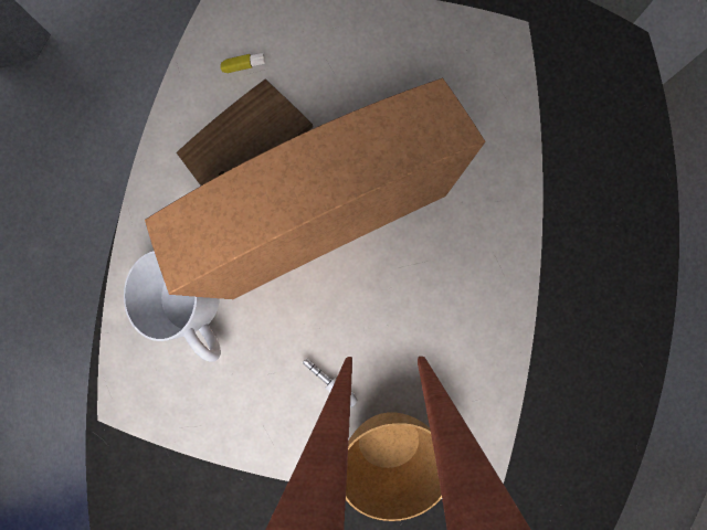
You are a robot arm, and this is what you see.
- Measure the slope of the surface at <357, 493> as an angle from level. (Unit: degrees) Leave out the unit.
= 83
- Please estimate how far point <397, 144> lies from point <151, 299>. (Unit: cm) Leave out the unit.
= 25.8
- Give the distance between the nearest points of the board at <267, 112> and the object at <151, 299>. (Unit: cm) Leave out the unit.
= 5.9
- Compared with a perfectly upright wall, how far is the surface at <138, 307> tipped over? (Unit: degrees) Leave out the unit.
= 3
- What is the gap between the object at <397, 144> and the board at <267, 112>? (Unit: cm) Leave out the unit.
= 3.5
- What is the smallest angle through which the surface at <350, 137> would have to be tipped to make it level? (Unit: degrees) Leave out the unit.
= 0
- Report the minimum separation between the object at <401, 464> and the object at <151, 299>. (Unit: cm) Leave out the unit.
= 12.6
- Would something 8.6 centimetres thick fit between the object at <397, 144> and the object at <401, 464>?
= Yes.
